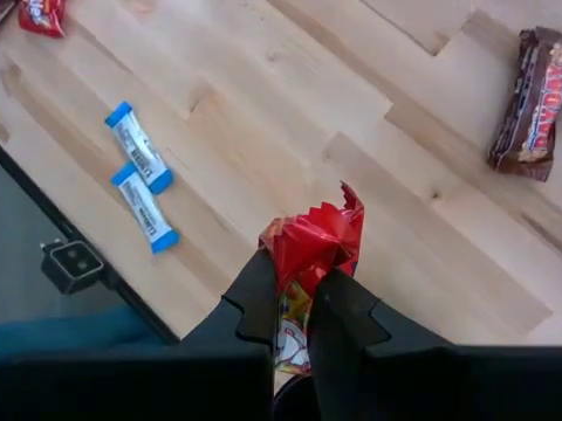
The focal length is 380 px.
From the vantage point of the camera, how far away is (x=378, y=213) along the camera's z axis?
12.84 inches

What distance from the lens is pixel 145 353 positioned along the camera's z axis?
0.112 feet

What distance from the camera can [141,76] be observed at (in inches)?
14.80

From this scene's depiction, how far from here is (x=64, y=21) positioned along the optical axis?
15.53 inches

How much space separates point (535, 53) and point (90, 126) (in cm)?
40.4

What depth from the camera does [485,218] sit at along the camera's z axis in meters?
0.302

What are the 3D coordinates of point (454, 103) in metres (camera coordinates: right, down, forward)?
(0.133, -0.082, 0.296)

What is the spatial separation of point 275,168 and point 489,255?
18.9 cm

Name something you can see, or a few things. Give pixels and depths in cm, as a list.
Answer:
- dark brown bar (533,81): 26.0 cm
- red crinkly packet (314,239): 11.2 cm

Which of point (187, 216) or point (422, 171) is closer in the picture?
point (422, 171)

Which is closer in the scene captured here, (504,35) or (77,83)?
(504,35)

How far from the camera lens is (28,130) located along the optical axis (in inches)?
17.01

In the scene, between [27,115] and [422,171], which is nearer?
[422,171]

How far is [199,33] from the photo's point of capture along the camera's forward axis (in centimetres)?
35.0

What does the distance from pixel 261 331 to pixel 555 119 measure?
302 mm

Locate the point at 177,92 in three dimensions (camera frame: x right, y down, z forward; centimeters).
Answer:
(-10.1, -11.5, 36.6)

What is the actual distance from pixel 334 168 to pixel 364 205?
4.0cm

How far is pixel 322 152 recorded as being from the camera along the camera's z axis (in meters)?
0.333
